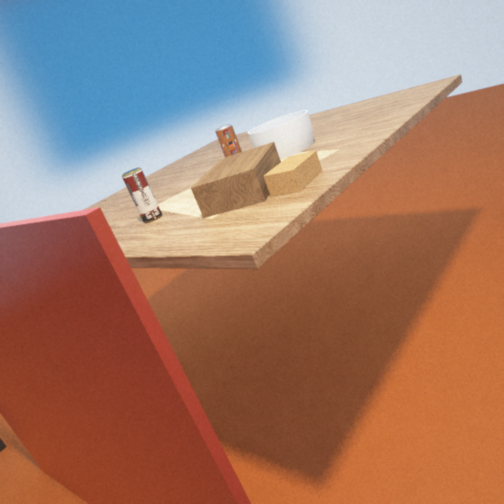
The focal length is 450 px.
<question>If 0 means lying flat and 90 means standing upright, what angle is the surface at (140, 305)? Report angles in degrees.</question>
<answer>90 degrees</answer>
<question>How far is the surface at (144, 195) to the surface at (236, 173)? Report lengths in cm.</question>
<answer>30 centimetres</answer>
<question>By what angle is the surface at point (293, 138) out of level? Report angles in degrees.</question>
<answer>84 degrees</answer>
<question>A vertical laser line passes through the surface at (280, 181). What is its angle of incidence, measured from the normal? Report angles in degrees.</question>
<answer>90 degrees</answer>
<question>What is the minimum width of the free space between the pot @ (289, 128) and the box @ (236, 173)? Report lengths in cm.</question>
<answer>12 centimetres</answer>
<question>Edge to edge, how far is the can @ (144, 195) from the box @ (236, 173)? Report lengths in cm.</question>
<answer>16 centimetres</answer>
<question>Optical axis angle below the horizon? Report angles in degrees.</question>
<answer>21 degrees</answer>
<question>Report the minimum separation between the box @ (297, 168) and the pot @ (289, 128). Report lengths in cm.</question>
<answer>23 centimetres</answer>
